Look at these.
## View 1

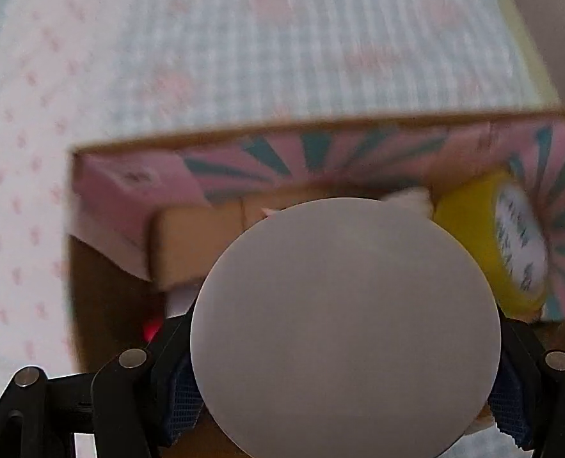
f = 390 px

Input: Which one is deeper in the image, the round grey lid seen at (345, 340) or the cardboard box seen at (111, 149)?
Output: The cardboard box.
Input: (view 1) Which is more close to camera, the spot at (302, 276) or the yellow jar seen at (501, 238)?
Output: The spot at (302, 276).
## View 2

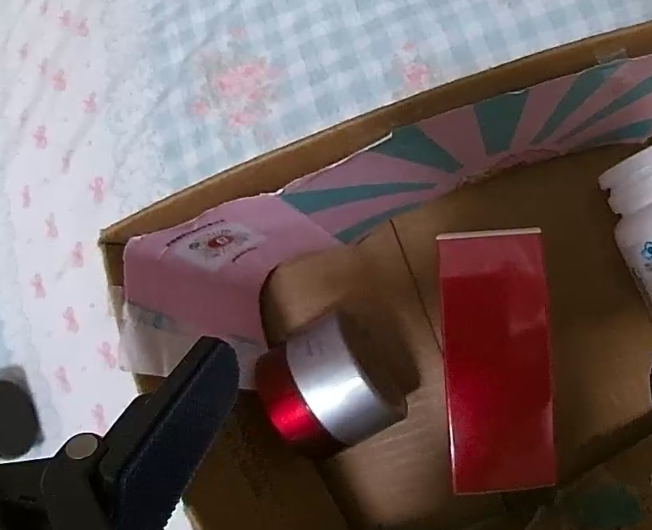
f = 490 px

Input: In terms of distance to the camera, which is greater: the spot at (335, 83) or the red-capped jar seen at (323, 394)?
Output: The spot at (335, 83).
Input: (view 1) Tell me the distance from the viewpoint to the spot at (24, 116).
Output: About 0.291 metres.
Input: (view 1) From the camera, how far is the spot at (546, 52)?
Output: About 0.468 metres.
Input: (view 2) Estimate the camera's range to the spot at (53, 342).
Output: About 0.267 metres.
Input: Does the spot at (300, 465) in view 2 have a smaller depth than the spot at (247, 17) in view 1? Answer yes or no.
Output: Yes.
